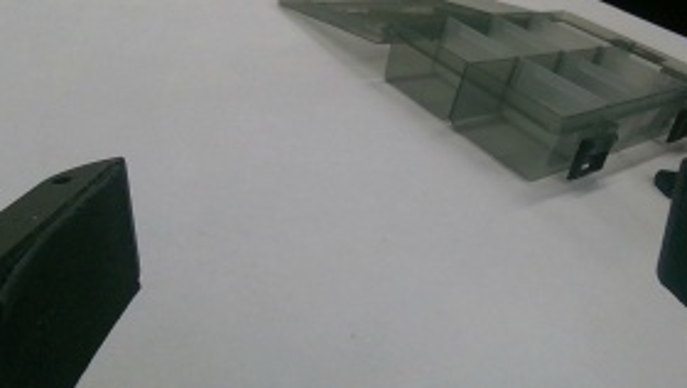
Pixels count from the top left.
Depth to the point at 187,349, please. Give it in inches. Roughly 6.5 inches.
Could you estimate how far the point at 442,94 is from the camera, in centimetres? Roughly 31.2 centimetres.
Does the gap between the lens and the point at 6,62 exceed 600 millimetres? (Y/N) N.
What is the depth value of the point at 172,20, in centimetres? Roughly 36.6 centimetres.
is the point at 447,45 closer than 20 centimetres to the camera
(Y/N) N.
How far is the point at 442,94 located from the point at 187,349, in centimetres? Roughly 21.1 centimetres.
